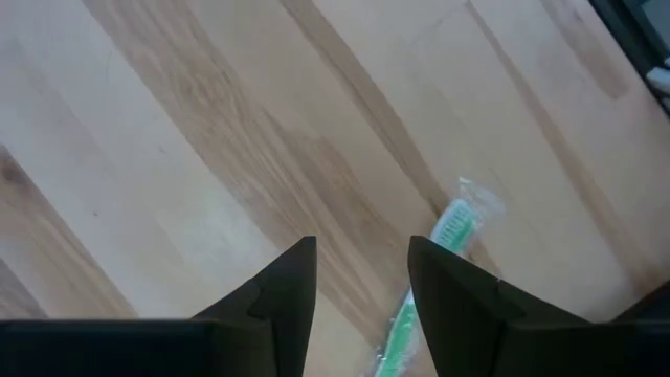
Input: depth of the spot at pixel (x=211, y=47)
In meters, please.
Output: The depth is 0.195 meters.
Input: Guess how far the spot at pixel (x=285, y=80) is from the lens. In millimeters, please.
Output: It's 196 millimeters away.
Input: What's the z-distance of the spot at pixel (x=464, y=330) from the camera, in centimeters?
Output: Roughly 7.0 centimeters from the viewpoint.
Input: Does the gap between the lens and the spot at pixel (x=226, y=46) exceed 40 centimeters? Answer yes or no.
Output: No
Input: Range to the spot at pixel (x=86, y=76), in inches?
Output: 7.7 inches, roughly.
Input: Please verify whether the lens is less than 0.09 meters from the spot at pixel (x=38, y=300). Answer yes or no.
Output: No
